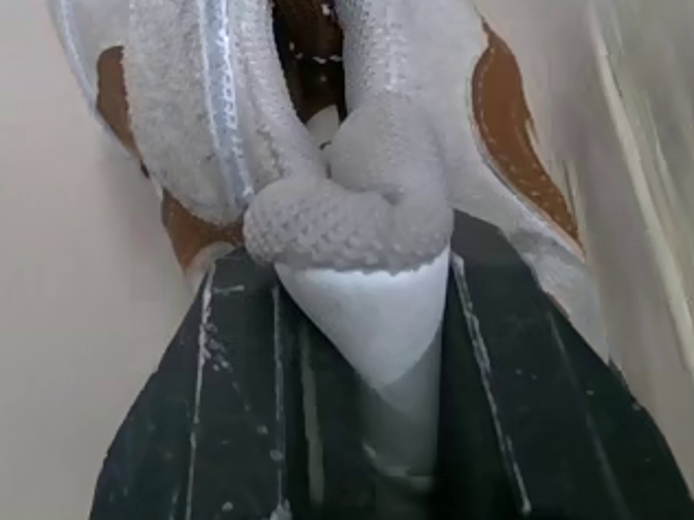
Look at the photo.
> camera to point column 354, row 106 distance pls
8.9 cm.
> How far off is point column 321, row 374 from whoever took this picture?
6.7 cm.
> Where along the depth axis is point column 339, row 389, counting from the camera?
6.7 cm.
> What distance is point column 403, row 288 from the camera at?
6.7 cm.
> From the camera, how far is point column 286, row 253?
6.7 cm.
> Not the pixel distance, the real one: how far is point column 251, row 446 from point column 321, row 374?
0.9 cm.
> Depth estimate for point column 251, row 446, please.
6.1 cm.
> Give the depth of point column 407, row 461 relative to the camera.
7.2 cm.
